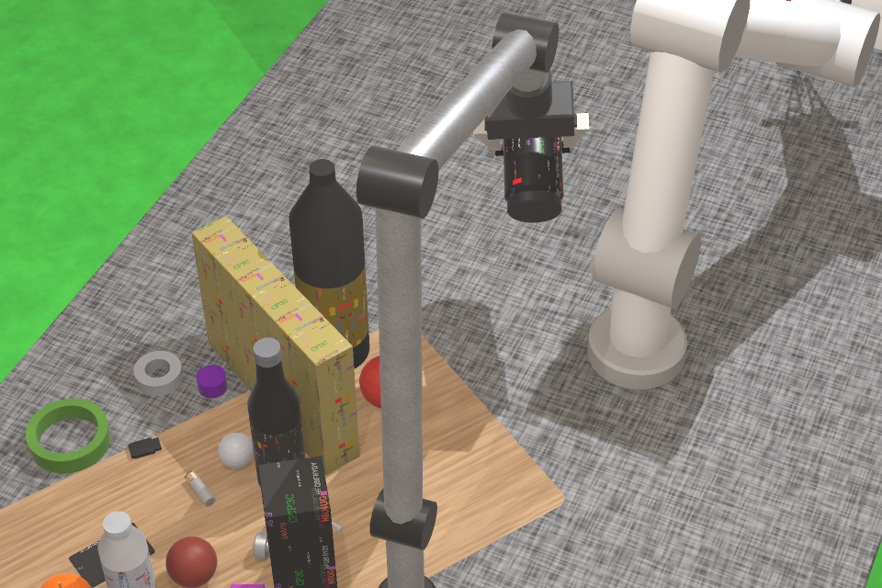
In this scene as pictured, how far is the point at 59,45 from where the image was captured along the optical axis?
393.0cm

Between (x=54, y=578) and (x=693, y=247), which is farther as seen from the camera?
(x=693, y=247)

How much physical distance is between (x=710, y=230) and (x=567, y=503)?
1.705 feet

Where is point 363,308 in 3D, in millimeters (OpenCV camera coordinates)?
(-97, 18, 2116)

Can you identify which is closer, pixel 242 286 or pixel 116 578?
pixel 116 578

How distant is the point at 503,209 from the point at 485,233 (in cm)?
5.5

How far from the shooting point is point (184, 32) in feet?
12.995

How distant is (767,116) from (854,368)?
0.503m

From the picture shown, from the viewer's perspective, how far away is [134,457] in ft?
6.786

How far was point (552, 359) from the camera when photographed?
85.82 inches

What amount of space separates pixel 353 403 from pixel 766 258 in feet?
2.137

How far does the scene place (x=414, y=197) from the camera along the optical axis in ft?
4.725

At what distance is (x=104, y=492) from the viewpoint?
6.677 feet

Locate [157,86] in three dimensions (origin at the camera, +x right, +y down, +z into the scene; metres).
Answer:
(-0.637, -0.466, 3.821)

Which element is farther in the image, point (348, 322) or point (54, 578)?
point (348, 322)

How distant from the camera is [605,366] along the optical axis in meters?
2.133

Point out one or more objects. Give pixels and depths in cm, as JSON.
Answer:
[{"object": "battery", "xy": [199, 488], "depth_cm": 202.1}, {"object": "box", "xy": [288, 318], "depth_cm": 195.9}]

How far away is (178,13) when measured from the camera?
4.013 metres
